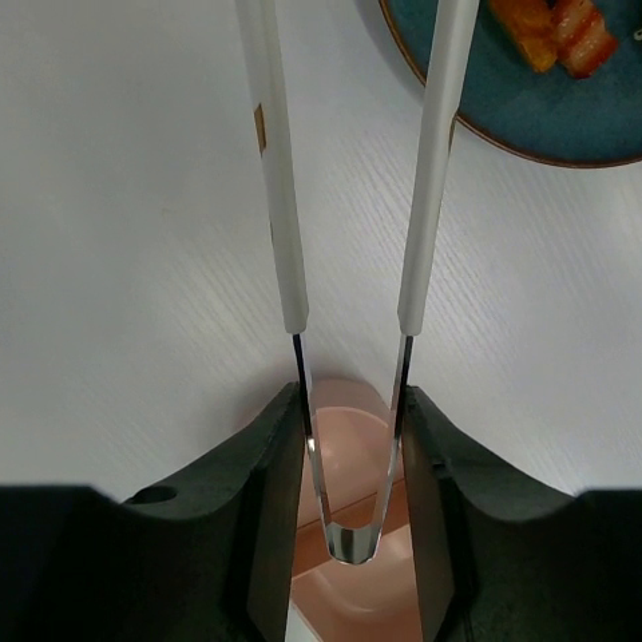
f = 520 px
[request] Tell me the along-axis distance from the gripper's tips to the dark teal plate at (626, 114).
[reply] 16.0 centimetres.
[request] From the wrist camera view, how far is the food at (541, 54) from the fingertips?
[reply] 17.5 centimetres.
[request] How far should the hand move laterally to line up with the dark teal plate?
[reply] Right: 12.9 centimetres.
